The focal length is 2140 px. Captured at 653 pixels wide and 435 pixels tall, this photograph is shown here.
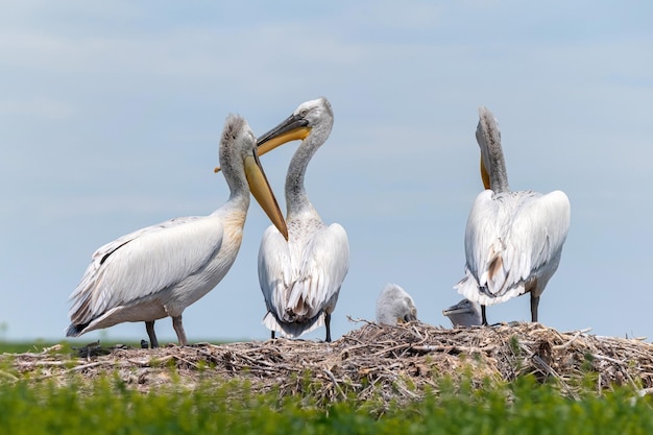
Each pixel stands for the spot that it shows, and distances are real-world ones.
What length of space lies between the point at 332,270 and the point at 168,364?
176 inches

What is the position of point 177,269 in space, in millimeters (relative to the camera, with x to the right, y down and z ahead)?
(-1346, 472, 19375)

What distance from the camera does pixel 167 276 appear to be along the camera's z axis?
63.3ft

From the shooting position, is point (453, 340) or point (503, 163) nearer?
point (453, 340)

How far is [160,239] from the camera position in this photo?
63.9 feet

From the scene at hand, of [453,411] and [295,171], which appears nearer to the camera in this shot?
[453,411]

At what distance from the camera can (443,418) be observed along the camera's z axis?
1033 cm

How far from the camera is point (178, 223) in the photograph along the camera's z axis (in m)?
20.0

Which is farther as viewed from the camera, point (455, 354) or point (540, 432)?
point (455, 354)

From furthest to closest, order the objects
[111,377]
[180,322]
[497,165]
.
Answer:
[497,165] > [180,322] > [111,377]

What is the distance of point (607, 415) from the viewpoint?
35.6ft

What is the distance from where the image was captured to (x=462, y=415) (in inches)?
419

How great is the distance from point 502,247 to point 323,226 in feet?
13.6

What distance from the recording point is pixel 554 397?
1185 centimetres

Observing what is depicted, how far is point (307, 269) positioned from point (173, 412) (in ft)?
30.0

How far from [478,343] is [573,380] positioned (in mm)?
809

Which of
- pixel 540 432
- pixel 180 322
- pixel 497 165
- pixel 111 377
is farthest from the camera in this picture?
pixel 497 165

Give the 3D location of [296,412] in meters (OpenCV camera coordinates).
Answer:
(-0.16, 1.02, 11.23)

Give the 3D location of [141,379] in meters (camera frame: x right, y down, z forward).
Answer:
(-1.44, 1.26, 16.67)

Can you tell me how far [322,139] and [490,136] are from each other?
314 centimetres

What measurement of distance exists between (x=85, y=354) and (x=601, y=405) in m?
7.98

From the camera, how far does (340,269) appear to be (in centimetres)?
2209

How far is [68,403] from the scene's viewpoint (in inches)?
423
